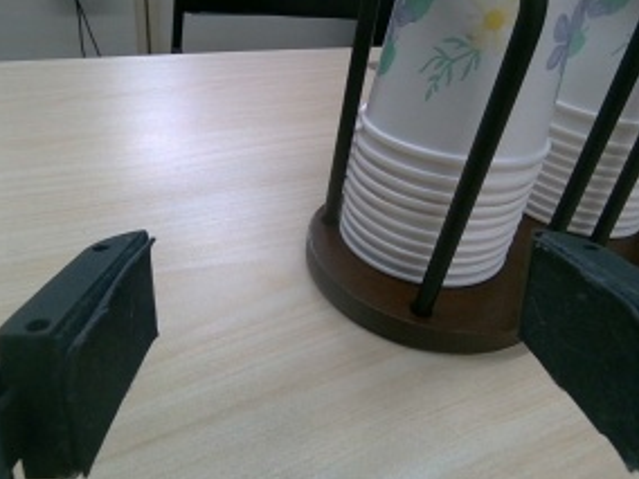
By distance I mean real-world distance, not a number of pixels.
spatial distance pixel [75, 444] to pixel [331, 28] ... 176.0 cm
camera-nearest of pixel [228, 396] and pixel [75, 444] ... pixel [75, 444]
estimated depth of pixel [280, 412] ... 15.4 cm
closest to lens, pixel [223, 257] or pixel [268, 399] ... pixel [268, 399]
pixel [228, 396] / pixel [268, 399] distance ... 1.3 cm
farther target (pixel [633, 324], pixel [331, 28]) ... pixel [331, 28]
